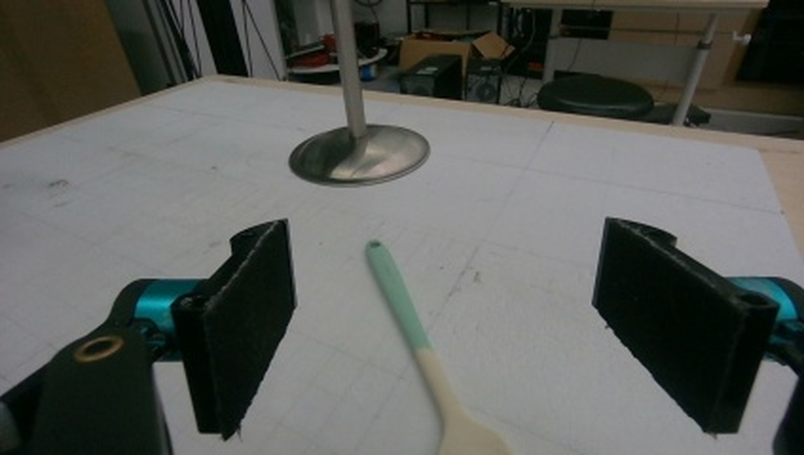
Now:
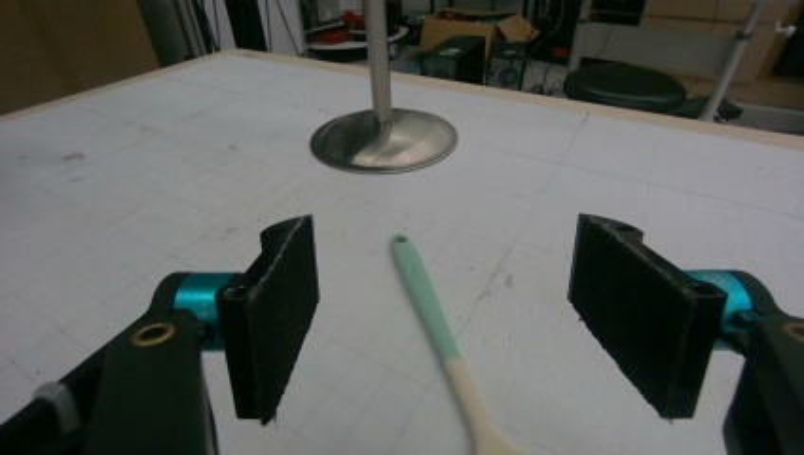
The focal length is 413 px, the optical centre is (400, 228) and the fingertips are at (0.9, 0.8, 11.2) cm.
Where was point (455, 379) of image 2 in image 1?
[426, 367]
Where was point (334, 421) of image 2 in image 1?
[313, 411]
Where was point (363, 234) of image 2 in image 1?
[340, 241]
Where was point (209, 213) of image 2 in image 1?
[192, 230]
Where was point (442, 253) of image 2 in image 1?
[415, 255]
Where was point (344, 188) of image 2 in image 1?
[321, 200]
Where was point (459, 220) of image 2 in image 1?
[431, 225]
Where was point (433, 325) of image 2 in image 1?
[405, 320]
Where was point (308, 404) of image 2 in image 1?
[288, 398]
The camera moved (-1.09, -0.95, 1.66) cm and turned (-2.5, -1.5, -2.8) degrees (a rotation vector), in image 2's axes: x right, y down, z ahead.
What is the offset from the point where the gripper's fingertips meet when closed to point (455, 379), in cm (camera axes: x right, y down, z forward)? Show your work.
In image 1: (426, 367)
Lens distortion: small
With the camera's turn undone = (426, 367) rotated by (2.5, 1.5, 2.8) degrees = (430, 349)
Shift in y = 349 - 379 = -30 px
Pixels from centre = 349 - 228 = 121 px
Depth = (focal length * move down - pixels from centre * move ahead) / shift = (413 * (-0.95) - 121 * 1.66) / (-30) = (-392.35 - 200.86) / (-30) = -593.21 / (-30) = 19.8 cm
Right of the camera = (x - centre x) * depth / focal length = (455 - 400) * 19.8 / 413 = 2.6 cm
Down from the camera = (y - centre y) * depth / focal length = (379 - 228) * 19.8 / 413 = 7.2 cm
Offset = (right, down, depth) - fingertips = (2.6, 7.2, 19.8) - (0.9, 0.8, 11.2) = (1.7, 6.4, 8.6) cm
Is that point where the fingertips would close? no
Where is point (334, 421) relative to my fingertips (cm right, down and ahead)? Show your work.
In image 1: (313, 411)
Lens distortion: small
With the camera's turn undone = (313, 411) rotated by (2.5, 1.5, 2.8) degrees = (317, 385)
Shift in y = 385 - 421 = -36 px
Pixels from centre = 385 - 228 = 157 px
Depth = (focal length * move down - pixels from centre * move ahead) / shift = (413 * (-0.95) - 157 * 1.66) / (-36) = (-392.35 - 260.62) / (-36) = -652.97 / (-36) = 18.1 cm
Right of the camera = (x - centre x) * depth / focal length = (334 - 400) * 18.1 / 413 = -2.9 cm
Down from the camera = (y - centre y) * depth / focal length = (421 - 228) * 18.1 / 413 = 8.5 cm
Offset = (right, down, depth) - fingertips = (-2.9, 8.5, 18.1) - (0.9, 0.8, 11.2) = (-3.8, 7.7, 6.9) cm
Is that point where the fingertips would close? no
